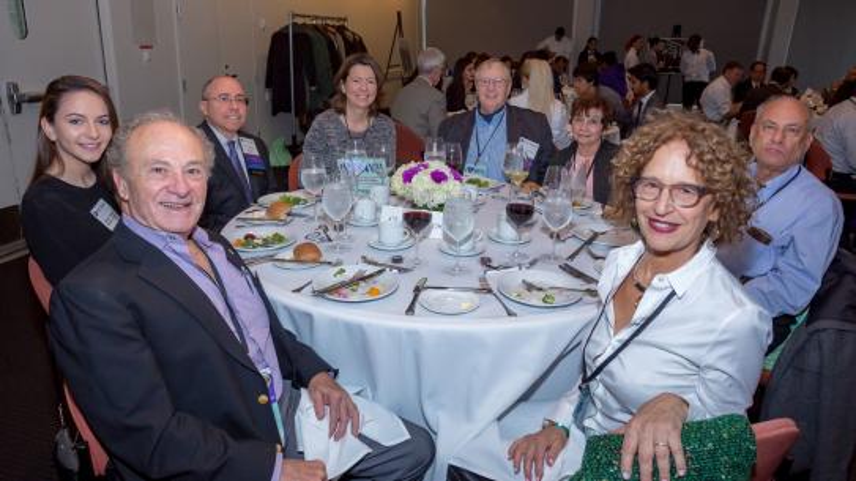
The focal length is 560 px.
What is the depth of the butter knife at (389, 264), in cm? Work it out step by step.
Edges: (361, 258), (411, 271)
True span across the line of sight ≈ 17.0 cm
Span in pixels = sqrt((411 - 361)^2 + (271 - 258)^2) = 52 px
Distance from the camera = focal length * true span / span in pixels = 560 * 17.0 / 52 = 183.1 cm
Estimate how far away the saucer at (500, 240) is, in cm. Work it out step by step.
Edges: (487, 233), (530, 242)
True span across the line of sight ≈ 16.6 cm
Span in pixels = sqrt((530 - 487)^2 + (242 - 233)^2) = 44 px
Distance from the camera = focal length * true span / span in pixels = 560 * 16.6 / 44 = 211.3 cm
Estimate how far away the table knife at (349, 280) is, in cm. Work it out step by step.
Edges: (312, 294), (385, 269)
True span across the line of sight ≈ 23.3 cm
Span in pixels = sqrt((385 - 312)^2 + (294 - 269)^2) = 77 px
Distance from the camera = focal length * true span / span in pixels = 560 * 23.3 / 77 = 169.5 cm
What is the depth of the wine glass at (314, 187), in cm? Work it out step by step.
Edges: (314, 153), (314, 220)
True span across the line of sight ≈ 27.6 cm
Span in pixels = 220 - 153 = 67 px
Distance from the camera = focal length * true span / span in pixels = 560 * 27.6 / 67 = 230.7 cm
